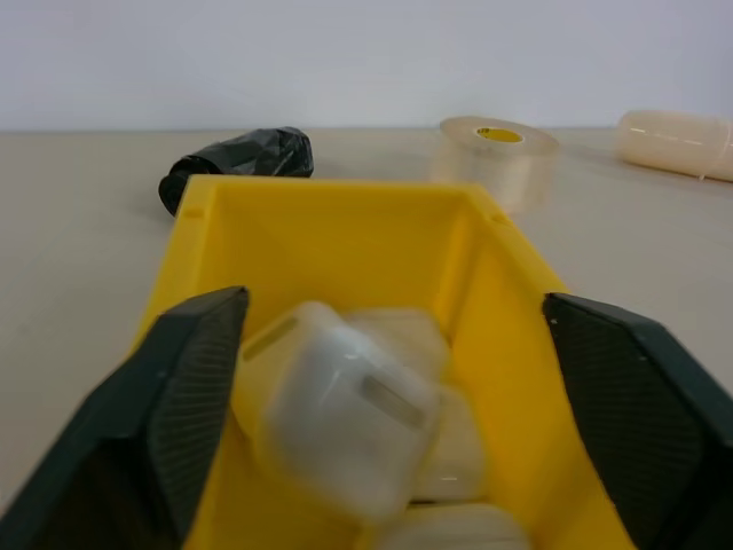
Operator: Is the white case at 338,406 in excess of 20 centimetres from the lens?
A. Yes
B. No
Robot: B.
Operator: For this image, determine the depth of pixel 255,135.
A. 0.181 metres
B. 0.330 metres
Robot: B.
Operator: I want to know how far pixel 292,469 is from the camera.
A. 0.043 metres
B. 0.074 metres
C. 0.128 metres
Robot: C.
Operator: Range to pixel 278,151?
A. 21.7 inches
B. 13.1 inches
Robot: B.
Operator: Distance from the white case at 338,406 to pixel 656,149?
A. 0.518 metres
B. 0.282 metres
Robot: A.
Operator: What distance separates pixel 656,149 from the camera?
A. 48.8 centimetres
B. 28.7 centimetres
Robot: A.
